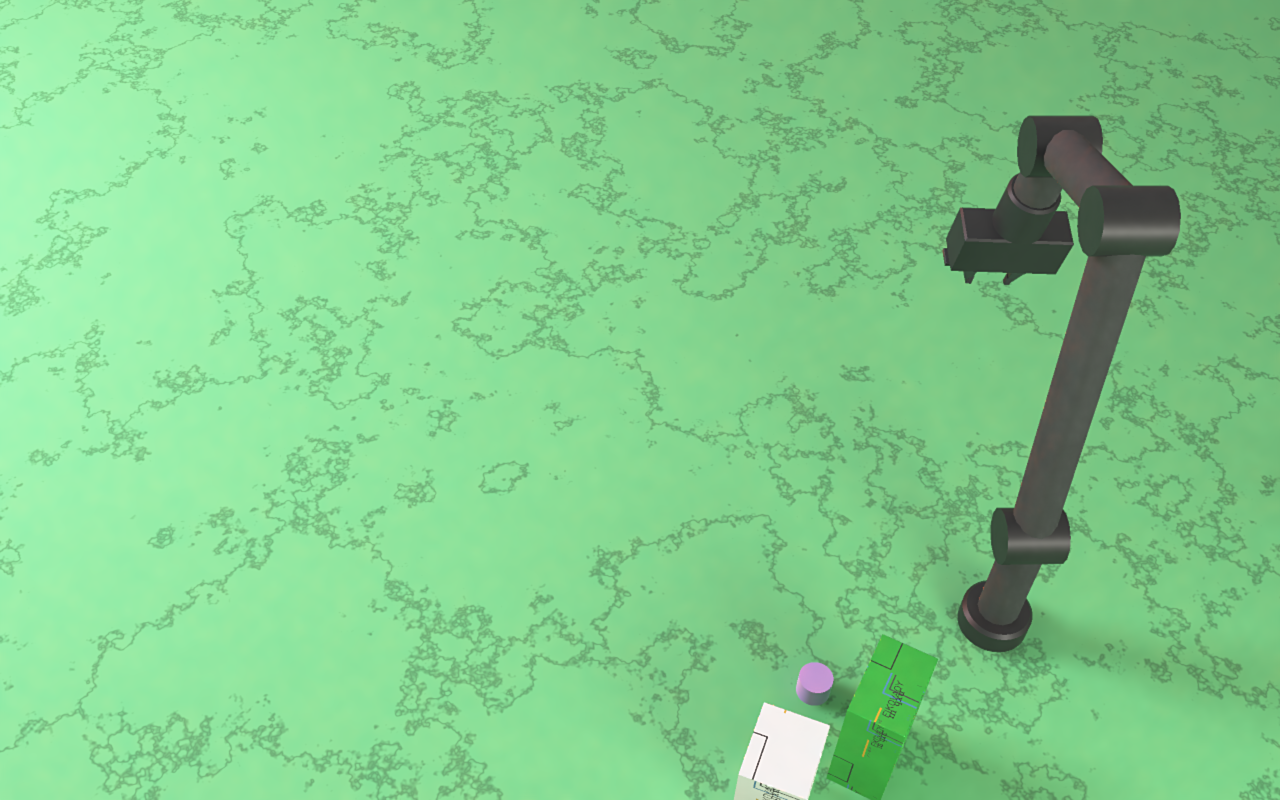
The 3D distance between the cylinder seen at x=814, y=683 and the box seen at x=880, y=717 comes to 0.16 m.
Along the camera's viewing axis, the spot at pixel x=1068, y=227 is 1.41 m out.
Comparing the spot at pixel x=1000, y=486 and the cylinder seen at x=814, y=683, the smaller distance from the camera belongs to the cylinder seen at x=814, y=683.
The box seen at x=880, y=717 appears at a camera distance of 1.25 m.
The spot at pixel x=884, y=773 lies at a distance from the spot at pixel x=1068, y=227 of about 0.61 m.
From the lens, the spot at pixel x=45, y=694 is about 1.41 m away.
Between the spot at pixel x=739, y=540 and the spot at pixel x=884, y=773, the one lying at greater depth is the spot at pixel x=739, y=540.
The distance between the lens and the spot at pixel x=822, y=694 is 1.41 m.
